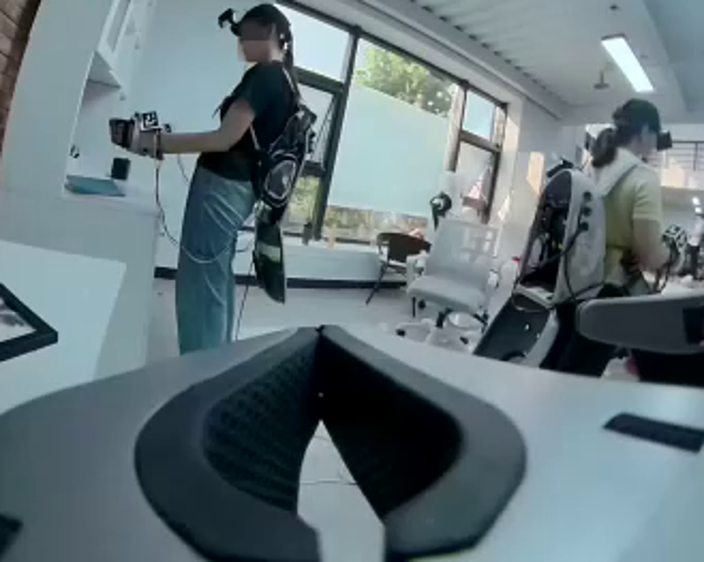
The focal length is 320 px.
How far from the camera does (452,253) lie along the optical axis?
2.317 meters

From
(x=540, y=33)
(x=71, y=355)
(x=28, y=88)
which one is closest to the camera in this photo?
(x=71, y=355)

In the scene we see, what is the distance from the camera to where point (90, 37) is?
2.082 feet

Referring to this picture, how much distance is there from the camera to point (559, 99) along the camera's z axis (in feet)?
13.395

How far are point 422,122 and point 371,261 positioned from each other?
1682mm

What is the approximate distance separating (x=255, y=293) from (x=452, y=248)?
157.2 centimetres

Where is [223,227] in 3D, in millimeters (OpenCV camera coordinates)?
(-440, -169, 1048)

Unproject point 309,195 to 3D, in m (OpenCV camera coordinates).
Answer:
(-0.400, -0.791, 2.932)

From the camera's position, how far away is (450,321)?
253.3cm

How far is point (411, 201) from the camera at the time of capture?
3583mm

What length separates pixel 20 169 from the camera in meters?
0.692

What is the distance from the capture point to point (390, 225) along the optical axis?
11.603ft

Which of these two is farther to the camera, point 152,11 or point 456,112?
point 456,112

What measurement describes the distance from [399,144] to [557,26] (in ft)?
6.738

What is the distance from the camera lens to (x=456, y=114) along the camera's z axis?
3.528m

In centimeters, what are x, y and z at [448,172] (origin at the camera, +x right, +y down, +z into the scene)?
(118.3, -125.8, 366.7)

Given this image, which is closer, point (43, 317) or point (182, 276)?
point (43, 317)

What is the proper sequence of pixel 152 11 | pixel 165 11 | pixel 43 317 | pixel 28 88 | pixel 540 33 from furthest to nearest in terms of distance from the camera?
pixel 540 33 > pixel 165 11 > pixel 152 11 > pixel 28 88 > pixel 43 317

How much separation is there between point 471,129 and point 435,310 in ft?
8.139

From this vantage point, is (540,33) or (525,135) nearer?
(540,33)

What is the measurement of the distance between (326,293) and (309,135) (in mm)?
2026

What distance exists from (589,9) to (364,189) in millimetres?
2734

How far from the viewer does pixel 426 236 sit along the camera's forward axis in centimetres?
377.5
